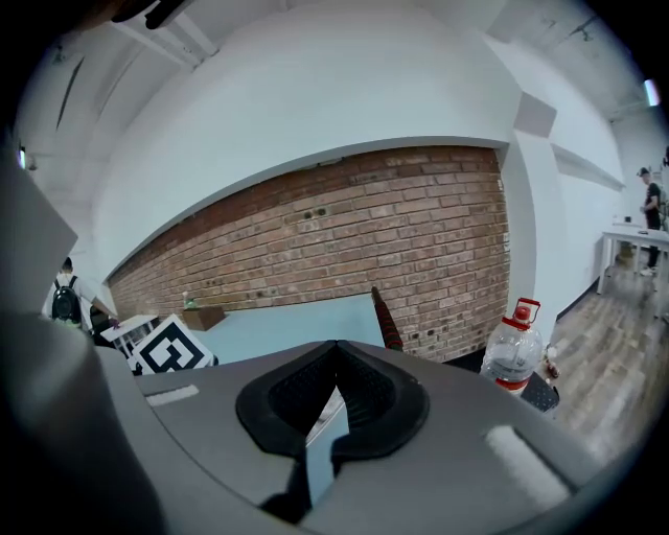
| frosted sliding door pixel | Not in this picture |
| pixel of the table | (x=283, y=325) |
